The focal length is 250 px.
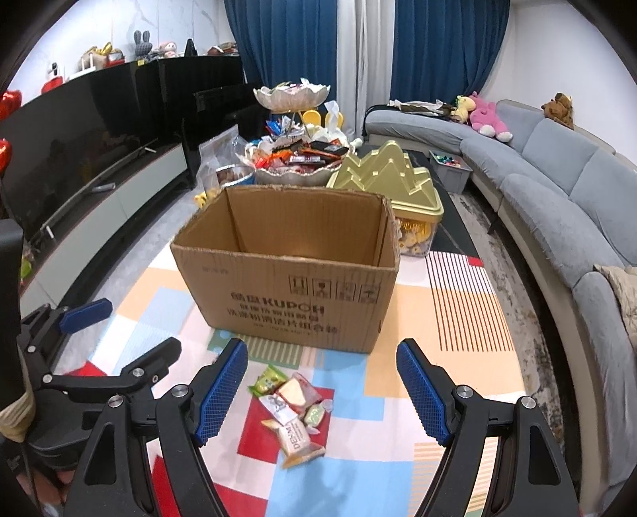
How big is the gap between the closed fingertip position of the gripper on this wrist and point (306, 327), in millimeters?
148

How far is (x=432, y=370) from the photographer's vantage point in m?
0.087

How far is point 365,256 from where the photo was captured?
0.369m

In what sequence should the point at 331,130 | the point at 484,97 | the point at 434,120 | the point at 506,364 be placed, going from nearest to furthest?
the point at 506,364 < the point at 331,130 < the point at 434,120 < the point at 484,97

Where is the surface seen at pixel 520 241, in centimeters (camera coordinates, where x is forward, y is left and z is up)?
(85.3, -91.6, 15.0)

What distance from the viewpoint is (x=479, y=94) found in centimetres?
167.3

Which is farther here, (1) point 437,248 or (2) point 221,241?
(1) point 437,248

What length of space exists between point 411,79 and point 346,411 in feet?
8.973

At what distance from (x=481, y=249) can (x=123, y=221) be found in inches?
76.43

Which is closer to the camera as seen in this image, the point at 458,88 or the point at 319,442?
the point at 319,442

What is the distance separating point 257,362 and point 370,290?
18.2 centimetres

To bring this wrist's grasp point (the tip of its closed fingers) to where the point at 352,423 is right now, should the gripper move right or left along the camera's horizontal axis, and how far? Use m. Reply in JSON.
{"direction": "right", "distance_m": 0.034}

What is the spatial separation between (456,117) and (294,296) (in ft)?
7.890

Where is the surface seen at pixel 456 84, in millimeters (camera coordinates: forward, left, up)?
(1669, -1377, 1944)

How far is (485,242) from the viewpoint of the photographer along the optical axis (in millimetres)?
1112

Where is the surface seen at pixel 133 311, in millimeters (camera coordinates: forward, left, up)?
(346, 341, -69)

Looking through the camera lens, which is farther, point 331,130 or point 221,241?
point 331,130

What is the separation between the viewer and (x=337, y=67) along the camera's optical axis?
5.860ft

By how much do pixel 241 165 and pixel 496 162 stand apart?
1339 mm

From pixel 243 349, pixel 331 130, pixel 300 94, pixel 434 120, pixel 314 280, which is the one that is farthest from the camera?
pixel 434 120

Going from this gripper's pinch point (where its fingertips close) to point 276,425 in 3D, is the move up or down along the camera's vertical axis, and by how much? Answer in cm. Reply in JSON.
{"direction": "down", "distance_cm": 11.9}

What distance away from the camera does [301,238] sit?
365mm

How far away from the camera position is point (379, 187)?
373 mm

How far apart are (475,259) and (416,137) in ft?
5.014

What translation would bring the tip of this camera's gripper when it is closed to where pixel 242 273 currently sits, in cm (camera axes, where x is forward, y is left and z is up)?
(9.7, 7.7, 3.7)

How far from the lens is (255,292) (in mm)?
243

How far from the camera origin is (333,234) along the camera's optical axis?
0.351 metres
